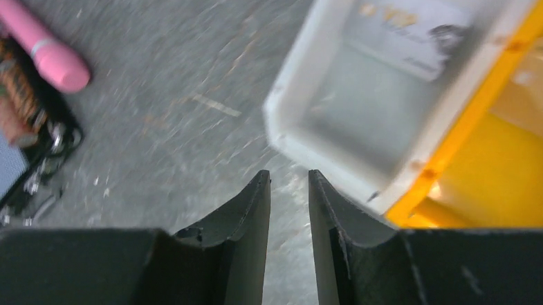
Should the TCP slide left or right to align with the yellow bin @ (501, 178)? right
Should the TCP slide left or right to align with the white bin @ (361, 115)? right
How far off is the yellow bin @ (501, 178) from whoever took this picture? approximately 0.241 metres
How far is the white bin @ (361, 115) beyond where the jaws currently end, along the gripper axis? approximately 0.113 metres
